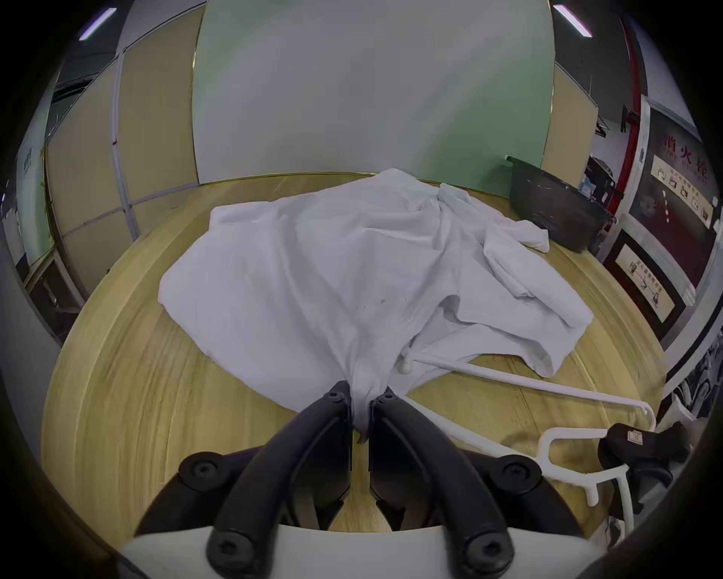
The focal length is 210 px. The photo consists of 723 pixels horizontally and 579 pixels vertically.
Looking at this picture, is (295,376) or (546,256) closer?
(295,376)

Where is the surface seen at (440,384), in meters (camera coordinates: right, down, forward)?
(0.055, 0.066, 0.136)

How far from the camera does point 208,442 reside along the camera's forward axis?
89 millimetres

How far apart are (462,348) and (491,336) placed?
3.6 centimetres

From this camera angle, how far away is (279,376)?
123mm

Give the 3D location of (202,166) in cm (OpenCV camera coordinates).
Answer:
(-46.4, -36.1, 44.0)

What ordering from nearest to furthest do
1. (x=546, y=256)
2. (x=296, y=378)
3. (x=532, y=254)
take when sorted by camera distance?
(x=296, y=378) → (x=532, y=254) → (x=546, y=256)

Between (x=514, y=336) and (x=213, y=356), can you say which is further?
(x=514, y=336)

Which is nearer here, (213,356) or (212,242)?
(213,356)

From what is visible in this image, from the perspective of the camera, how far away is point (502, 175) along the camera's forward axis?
55.1cm

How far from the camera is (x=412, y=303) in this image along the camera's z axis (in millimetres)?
167

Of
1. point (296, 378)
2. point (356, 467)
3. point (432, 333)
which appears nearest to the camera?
point (356, 467)

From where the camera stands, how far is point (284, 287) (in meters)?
0.169

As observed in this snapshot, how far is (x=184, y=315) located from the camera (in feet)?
0.464

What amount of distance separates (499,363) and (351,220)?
21.6 cm

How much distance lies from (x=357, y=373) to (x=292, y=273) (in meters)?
0.107

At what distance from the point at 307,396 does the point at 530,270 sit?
27.4cm

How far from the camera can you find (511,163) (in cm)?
51.9

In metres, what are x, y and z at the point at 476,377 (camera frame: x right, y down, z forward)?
(0.088, 0.067, 0.141)

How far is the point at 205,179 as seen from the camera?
468 millimetres

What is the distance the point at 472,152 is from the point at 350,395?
71.1 cm

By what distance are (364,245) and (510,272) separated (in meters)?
0.172

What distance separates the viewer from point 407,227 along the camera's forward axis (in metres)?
0.255
